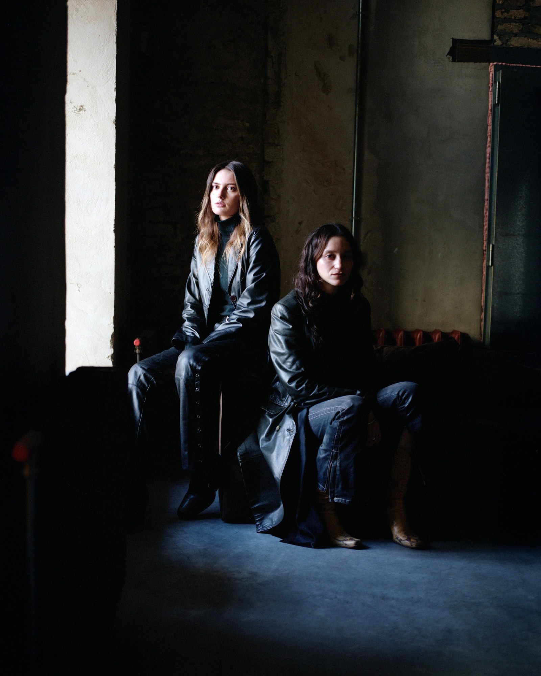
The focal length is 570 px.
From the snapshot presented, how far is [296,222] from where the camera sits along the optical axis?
443 cm

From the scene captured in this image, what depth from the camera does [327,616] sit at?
1847mm

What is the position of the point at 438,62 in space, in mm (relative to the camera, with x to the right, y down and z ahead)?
(1301, -2132, 4441)

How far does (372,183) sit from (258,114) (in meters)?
1.02

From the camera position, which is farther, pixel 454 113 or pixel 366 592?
pixel 454 113

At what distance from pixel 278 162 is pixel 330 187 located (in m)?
0.44

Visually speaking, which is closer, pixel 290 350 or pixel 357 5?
pixel 290 350

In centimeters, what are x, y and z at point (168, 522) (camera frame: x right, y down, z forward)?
(-47, 85, 266)

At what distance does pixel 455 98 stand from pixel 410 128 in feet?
1.39

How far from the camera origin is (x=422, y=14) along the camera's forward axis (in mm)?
4406

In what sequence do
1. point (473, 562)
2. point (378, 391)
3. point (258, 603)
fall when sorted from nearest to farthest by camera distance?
point (258, 603) < point (473, 562) < point (378, 391)

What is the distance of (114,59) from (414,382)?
98.9 inches

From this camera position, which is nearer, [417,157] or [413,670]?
[413,670]

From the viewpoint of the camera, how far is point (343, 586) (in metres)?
2.05

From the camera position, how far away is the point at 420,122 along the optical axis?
14.6 ft

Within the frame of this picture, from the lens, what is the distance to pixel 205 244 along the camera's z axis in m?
3.15

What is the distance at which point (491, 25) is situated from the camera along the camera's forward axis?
4.41 m

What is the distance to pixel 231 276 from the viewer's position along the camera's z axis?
10.1 feet

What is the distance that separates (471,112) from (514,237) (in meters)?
1.03

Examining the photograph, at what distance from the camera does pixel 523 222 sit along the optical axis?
4.45 metres

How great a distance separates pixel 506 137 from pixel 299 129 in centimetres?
159

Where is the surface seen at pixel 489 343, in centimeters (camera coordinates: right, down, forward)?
(173, 4, 453)

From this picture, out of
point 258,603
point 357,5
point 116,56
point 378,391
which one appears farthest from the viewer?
point 357,5
